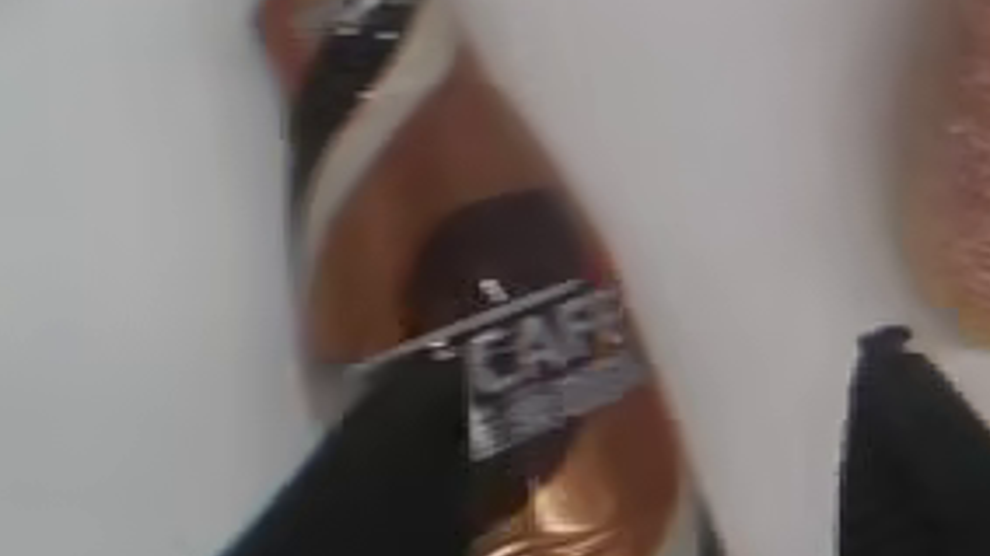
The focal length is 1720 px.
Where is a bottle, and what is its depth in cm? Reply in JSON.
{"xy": [439, 239], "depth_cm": 28.4}
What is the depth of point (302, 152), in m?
0.300
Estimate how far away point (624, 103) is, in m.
0.345
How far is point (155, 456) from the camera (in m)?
0.322
